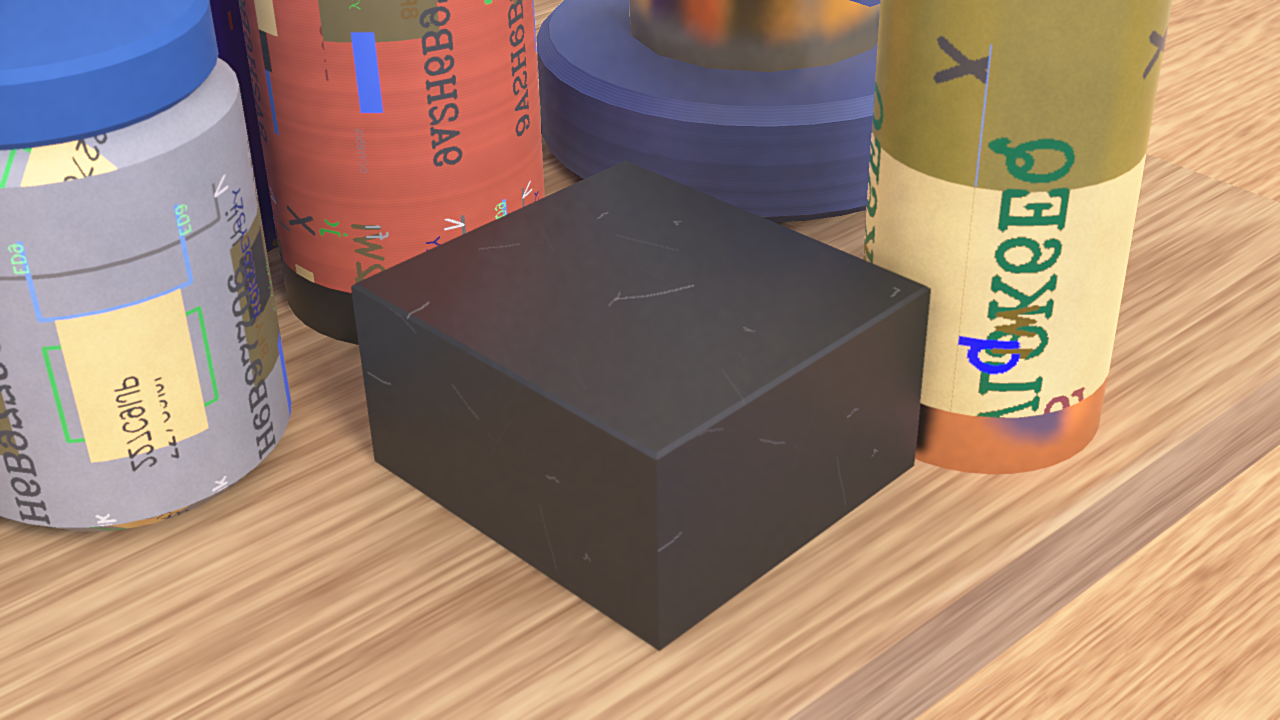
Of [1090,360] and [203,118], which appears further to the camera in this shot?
[1090,360]

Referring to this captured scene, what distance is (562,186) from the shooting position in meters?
0.461

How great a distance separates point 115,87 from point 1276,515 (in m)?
1.320

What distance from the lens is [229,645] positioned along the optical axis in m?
0.300

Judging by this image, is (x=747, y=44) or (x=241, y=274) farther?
(x=747, y=44)

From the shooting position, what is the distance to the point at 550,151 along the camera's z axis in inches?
18.58

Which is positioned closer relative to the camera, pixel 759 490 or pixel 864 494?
pixel 759 490

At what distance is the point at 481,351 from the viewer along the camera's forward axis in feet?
0.985

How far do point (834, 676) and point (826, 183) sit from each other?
0.578 feet

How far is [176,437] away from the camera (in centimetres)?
31.8

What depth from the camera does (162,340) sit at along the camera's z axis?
0.307 metres

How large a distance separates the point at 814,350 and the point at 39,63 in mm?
149

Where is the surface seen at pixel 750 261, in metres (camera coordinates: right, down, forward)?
(0.023, -0.020, 0.328)

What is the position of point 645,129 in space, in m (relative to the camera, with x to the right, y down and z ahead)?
(0.002, -0.063, 0.430)

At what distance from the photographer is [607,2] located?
48.9 centimetres

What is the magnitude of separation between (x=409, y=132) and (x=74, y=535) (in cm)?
11.4

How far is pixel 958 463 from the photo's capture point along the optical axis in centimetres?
34.1
